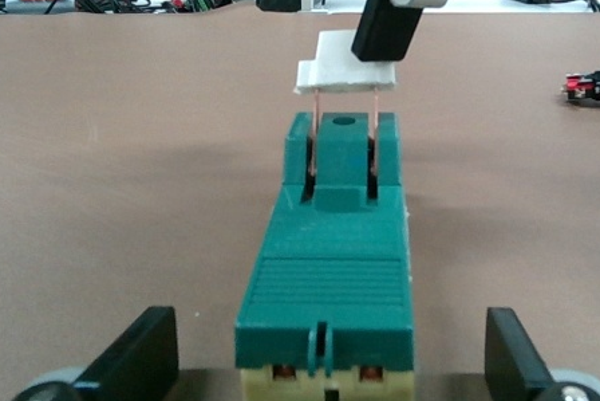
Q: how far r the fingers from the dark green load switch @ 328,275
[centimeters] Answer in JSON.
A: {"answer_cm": 3.7}
